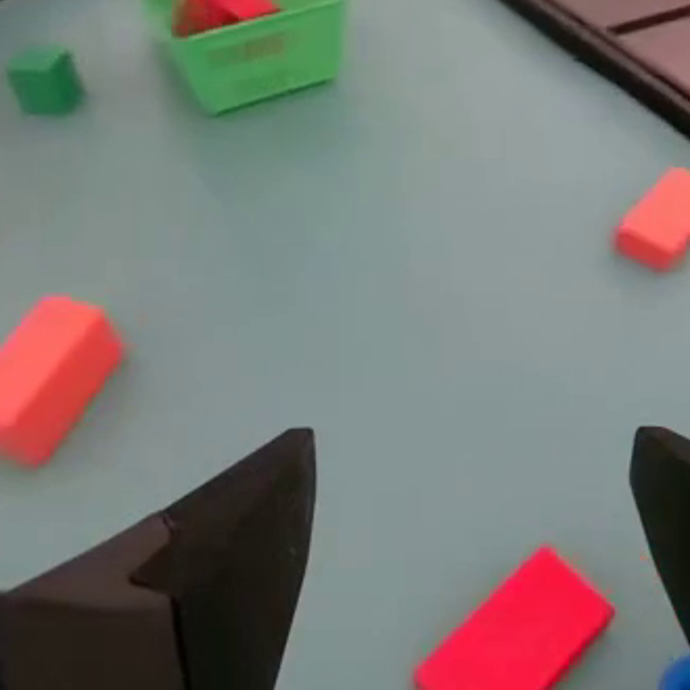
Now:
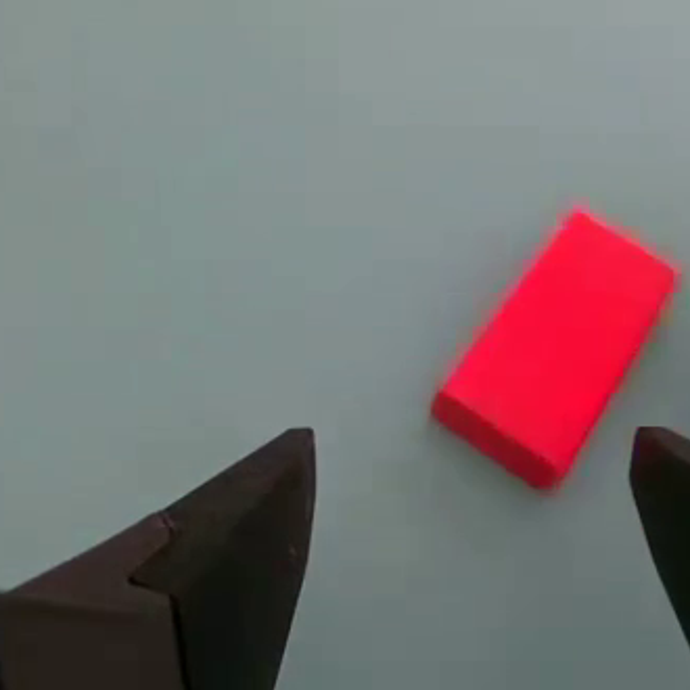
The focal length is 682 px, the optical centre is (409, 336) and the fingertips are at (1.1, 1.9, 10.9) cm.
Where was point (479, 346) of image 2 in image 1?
[454, 638]
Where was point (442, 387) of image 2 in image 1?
[417, 670]
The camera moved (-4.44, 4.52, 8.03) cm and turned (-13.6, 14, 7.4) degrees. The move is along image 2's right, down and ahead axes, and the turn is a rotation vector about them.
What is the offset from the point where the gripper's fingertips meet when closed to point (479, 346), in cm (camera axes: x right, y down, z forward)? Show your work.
Same point in image 1: (454, 638)
Lens distortion: small
Without the rotation = (454, 638) rotated by (13.6, -14, -7.4) degrees = (315, 464)
Shift in x = 315 - 479 = -164 px
Pixels from centre = 315 - 409 = -94 px
Depth = (focal length × move right - pixels from centre × move ahead) / shift = (682 × (-4.44) - (-94) × 8.03) / (-164) = (-3028.08 - (-754.82)) / (-164) = -2273.26 / (-164) = 13.9 cm
Right of the camera = (x - centre x) × depth / focal length = (479 - 409) × 13.9 / 682 = 1.4 cm
Down from the camera = (y - centre y) × depth / focal length = (346 - 336) × 13.9 / 682 = 0.2 cm
From the fingertips = (right, down, depth) - fingertips = (1.4, 0.2, 13.9) - (1.1, 1.9, 10.9) = (0.3, -1.7, 3.0) cm
Between the fingers? no
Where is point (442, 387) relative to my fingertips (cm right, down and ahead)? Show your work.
Same point in image 1: (417, 670)
Lens distortion: small
Without the rotation = (417, 670) rotated by (13.6, -14, -7.4) degrees = (284, 498)
Shift in x = 284 - 442 = -158 px
Pixels from centre = 284 - 409 = -125 px
Depth = (focal length × move right - pixels from centre × move ahead) / shift = (682 × (-4.44) - (-125) × 8.03) / (-158) = (-3028.08 - (-1003.75)) / (-158) = -2024.33 / (-158) = 12.8 cm
Right of the camera = (x - centre x) × depth / focal length = (442 - 409) × 12.8 / 682 = 0.6 cm
Down from the camera = (y - centre y) × depth / focal length = (387 - 336) × 12.8 / 682 = 1.0 cm
From the fingertips = (right, down, depth) - fingertips = (0.6, 1.0, 12.8) - (1.1, 1.9, 10.9) = (-0.5, -0.9, 1.9) cm
Between the fingers? no
